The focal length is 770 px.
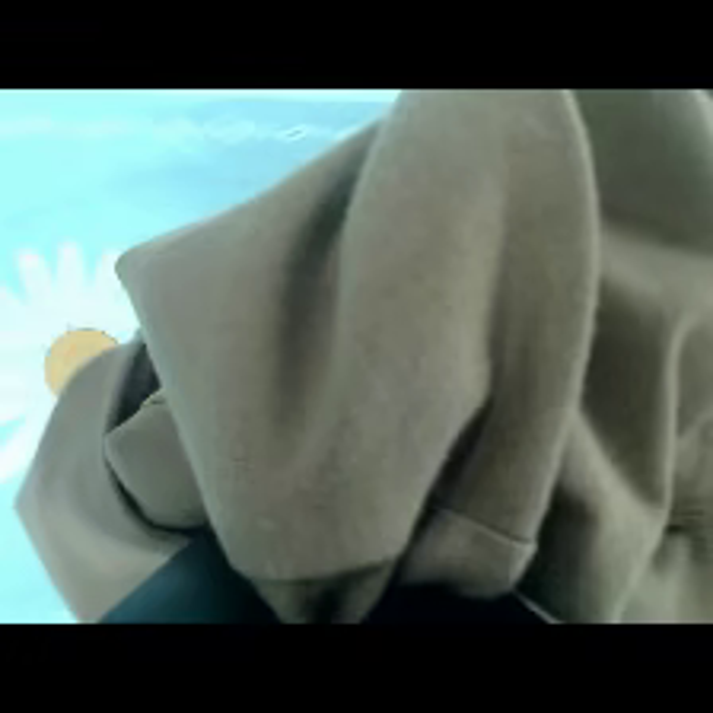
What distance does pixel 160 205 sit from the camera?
14.82 inches

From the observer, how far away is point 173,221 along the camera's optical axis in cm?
37.9

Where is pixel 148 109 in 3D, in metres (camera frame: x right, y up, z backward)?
(-0.091, 0.128, -0.376)

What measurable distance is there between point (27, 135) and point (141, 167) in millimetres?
53

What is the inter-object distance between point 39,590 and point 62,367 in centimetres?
10.1

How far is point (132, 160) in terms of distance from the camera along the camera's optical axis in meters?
0.371

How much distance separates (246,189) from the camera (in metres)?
0.399

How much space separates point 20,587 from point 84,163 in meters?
0.197

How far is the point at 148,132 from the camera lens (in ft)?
1.233

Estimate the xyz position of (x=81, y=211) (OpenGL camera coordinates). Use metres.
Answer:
(-0.118, 0.074, -0.358)

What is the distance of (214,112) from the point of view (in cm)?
39.3

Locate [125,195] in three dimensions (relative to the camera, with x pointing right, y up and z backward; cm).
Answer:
(-10.0, 8.4, -36.9)

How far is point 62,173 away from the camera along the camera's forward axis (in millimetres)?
355

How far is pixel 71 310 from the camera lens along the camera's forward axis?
0.354 m

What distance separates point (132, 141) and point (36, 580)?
21.1 centimetres

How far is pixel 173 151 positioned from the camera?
0.381 meters

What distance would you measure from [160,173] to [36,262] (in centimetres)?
7.5

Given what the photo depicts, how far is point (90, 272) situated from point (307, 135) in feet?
0.463
